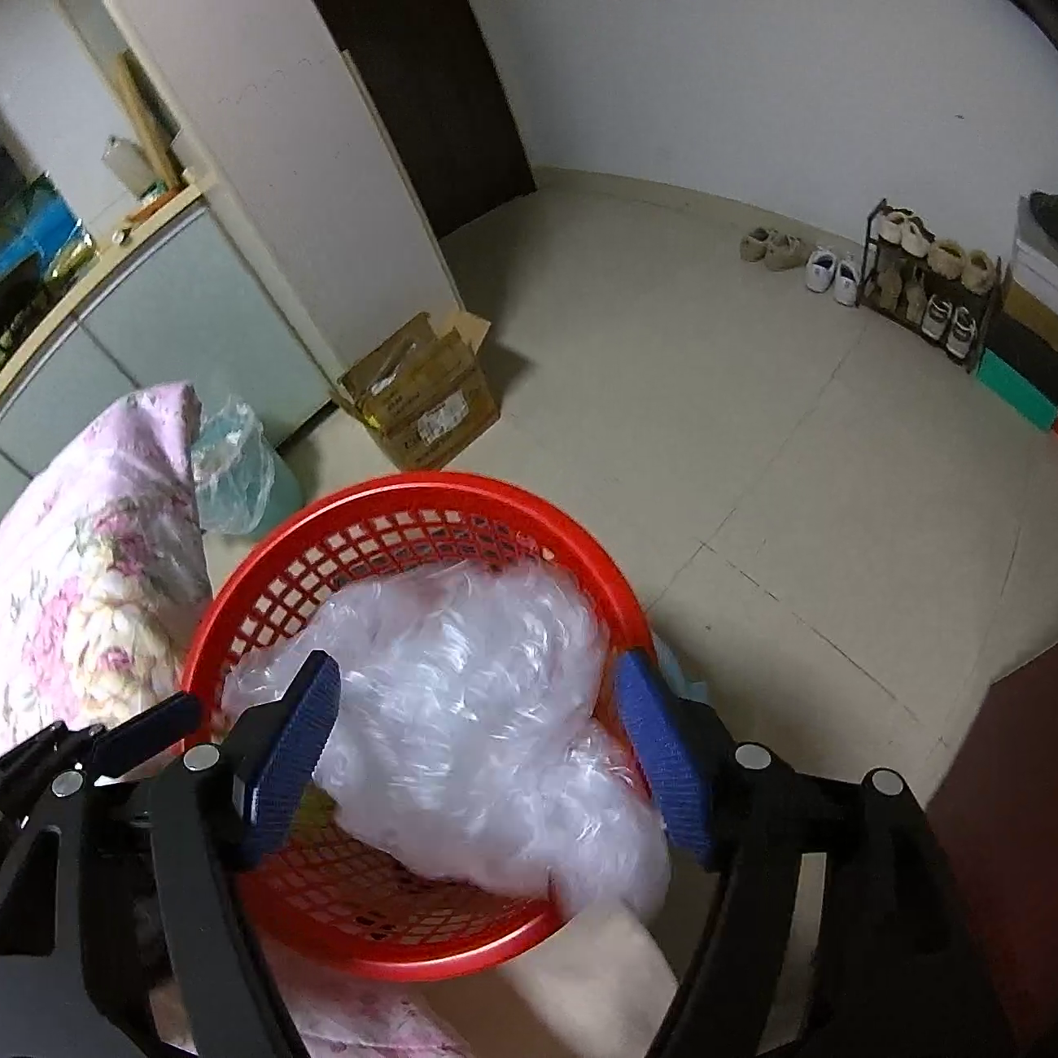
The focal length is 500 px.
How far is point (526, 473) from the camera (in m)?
1.058
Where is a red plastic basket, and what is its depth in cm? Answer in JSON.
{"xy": [335, 898], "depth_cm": 16.9}
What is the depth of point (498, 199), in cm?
186.1
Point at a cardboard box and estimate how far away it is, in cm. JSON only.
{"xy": [421, 395], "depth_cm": 99.2}
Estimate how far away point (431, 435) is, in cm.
106.6
